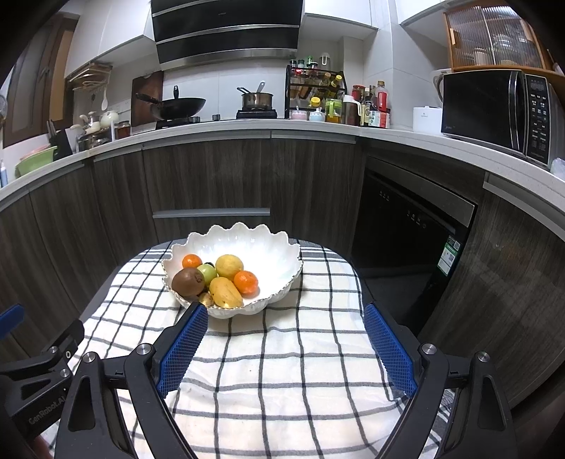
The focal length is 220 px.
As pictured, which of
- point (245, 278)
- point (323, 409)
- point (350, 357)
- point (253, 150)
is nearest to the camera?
point (323, 409)

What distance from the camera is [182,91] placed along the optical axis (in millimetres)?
1079

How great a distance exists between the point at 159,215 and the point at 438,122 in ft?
4.269

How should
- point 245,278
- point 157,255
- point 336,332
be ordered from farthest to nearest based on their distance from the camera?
point 157,255
point 245,278
point 336,332

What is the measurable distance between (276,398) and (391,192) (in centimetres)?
67.0

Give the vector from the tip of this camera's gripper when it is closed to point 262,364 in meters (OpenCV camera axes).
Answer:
(-0.036, 0.146, 0.162)

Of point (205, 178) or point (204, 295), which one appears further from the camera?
point (205, 178)

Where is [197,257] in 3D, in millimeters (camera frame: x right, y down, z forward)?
(-195, 30, 452)

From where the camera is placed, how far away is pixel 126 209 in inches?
35.44

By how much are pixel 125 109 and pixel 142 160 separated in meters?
0.845

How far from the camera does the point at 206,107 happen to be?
3.831 feet

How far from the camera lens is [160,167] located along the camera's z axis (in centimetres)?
82.2

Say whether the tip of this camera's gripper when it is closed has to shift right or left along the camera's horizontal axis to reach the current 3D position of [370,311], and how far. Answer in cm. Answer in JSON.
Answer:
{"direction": "right", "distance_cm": 4.2}

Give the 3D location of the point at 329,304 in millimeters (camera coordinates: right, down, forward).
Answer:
(85, 118, 408)

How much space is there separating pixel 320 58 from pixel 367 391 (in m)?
1.542

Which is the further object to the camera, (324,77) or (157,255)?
(324,77)

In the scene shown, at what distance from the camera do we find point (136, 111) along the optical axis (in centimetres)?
106.5

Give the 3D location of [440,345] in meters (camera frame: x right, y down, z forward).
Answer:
(0.378, 0.248, 0.389)

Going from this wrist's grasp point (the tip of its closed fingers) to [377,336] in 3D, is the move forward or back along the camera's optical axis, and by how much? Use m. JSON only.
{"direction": "back", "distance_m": 0.039}

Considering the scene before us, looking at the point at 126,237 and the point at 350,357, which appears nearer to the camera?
the point at 350,357

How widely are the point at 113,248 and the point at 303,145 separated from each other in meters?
1.193

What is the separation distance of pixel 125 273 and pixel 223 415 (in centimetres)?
43.8

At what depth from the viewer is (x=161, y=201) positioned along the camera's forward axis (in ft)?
2.974

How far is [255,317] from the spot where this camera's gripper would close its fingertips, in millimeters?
271

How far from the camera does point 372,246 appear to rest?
829 mm

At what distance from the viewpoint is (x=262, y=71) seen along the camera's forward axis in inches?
42.28

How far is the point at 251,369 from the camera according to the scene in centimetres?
28.3
